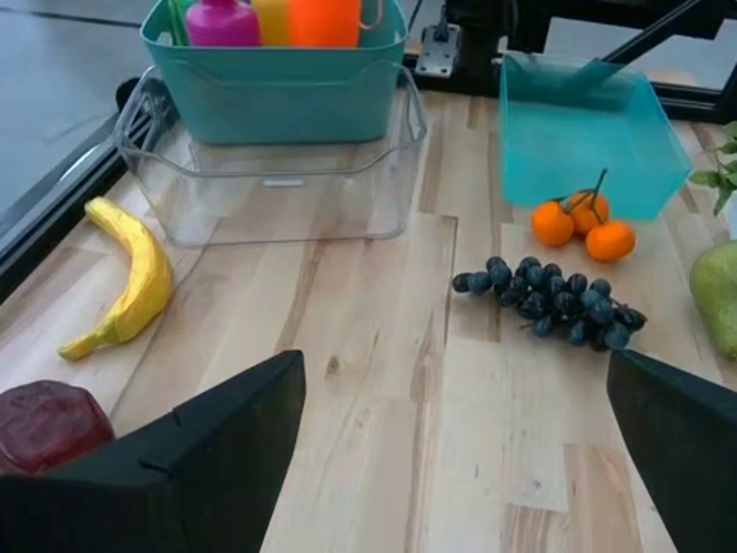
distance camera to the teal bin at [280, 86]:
53cm
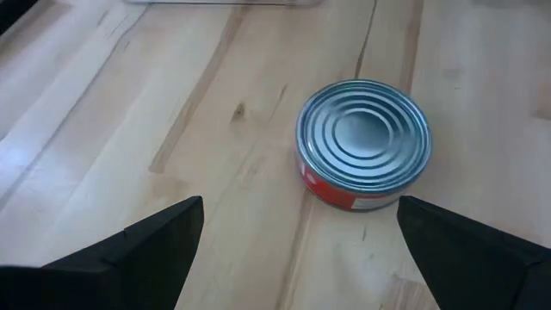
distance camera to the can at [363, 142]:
17cm
